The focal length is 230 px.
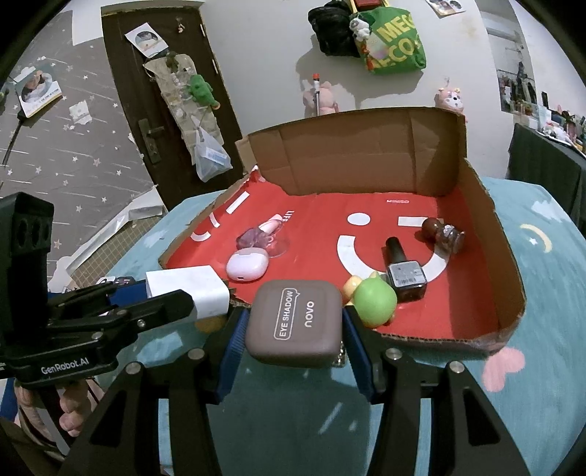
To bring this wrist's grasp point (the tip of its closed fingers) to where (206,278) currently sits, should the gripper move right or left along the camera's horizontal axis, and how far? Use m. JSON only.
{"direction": "left", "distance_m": 0.068}

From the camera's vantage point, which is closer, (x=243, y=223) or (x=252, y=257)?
(x=252, y=257)

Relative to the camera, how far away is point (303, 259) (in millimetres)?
265

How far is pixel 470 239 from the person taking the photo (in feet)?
0.618

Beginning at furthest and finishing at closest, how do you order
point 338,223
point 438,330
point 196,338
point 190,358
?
point 338,223 → point 196,338 → point 438,330 → point 190,358

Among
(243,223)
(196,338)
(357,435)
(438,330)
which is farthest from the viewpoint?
(243,223)

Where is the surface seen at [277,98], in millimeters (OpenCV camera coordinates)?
(-105, -1000, 1191)

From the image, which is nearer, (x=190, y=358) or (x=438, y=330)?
(x=190, y=358)

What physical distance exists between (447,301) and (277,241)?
0.224 metres

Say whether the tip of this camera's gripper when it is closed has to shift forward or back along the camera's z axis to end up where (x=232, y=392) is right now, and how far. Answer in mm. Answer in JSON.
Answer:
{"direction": "forward", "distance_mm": 33}

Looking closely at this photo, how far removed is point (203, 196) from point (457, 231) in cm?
63.7

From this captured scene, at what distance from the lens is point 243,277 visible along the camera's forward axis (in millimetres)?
252

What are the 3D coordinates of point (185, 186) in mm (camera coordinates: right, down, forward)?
(-615, -382, 1131)

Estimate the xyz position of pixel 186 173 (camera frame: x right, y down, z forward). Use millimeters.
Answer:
(-615, -464, 1124)

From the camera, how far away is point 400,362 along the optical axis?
6.9cm

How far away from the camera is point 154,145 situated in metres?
0.904

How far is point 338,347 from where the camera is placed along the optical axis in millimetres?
97

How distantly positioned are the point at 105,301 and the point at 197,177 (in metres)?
1.244

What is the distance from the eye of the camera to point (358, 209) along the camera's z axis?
0.320 metres

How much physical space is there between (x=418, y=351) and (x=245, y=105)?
1.665m

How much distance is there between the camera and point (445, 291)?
0.572 feet

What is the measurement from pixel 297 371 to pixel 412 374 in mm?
125

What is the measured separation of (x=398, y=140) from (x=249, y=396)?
0.356 meters

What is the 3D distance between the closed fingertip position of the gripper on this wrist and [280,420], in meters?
0.091

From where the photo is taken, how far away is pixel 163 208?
3.171 ft

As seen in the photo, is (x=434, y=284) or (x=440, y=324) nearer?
(x=440, y=324)

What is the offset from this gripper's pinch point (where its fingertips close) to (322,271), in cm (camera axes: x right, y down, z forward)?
(3.0, -1.7, 11.2)
